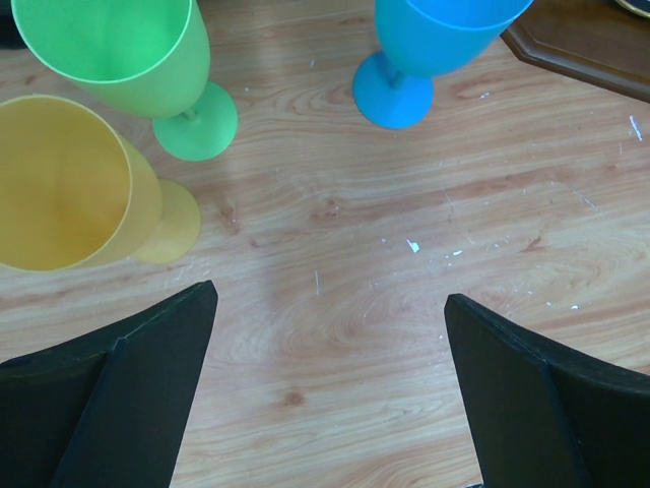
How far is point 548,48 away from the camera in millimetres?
367

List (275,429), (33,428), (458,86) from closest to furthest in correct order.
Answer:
1. (33,428)
2. (275,429)
3. (458,86)

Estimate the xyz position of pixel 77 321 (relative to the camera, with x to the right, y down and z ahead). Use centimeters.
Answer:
(-21.9, 6.4, 33.9)

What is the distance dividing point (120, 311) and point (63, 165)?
149 mm

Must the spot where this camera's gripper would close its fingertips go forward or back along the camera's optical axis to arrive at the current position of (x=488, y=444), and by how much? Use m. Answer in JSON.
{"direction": "back", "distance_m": 0.042}

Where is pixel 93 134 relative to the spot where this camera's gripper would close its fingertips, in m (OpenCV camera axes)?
(-0.131, -0.081, 0.069)

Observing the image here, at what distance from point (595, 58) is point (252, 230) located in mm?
359

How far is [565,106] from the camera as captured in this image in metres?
0.38

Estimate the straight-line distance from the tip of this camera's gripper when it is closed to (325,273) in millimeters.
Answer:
208

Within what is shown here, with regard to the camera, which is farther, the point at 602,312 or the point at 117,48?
the point at 602,312

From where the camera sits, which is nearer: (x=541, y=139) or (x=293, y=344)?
(x=293, y=344)

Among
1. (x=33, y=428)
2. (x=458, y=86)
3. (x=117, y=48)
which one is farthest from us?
(x=458, y=86)

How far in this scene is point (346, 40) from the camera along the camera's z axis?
1.204ft

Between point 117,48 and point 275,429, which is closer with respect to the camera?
point 117,48

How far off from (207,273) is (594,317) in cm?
36.4

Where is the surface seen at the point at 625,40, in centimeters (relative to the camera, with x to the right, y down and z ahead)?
(27.9, -19.7, 37.2)

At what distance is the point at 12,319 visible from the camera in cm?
33.5

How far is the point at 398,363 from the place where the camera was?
1.178 feet

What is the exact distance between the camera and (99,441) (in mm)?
77

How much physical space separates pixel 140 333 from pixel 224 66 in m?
0.33

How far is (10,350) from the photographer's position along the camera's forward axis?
334mm

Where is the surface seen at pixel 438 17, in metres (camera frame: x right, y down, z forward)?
(0.077, -0.165, 0.282)

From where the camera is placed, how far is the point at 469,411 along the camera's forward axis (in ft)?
0.40

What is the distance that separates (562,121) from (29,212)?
17.25 inches

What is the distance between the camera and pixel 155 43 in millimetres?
270

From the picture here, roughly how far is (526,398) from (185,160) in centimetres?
33.5

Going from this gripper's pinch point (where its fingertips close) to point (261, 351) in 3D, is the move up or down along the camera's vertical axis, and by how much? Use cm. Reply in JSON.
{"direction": "down", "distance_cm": 7.3}
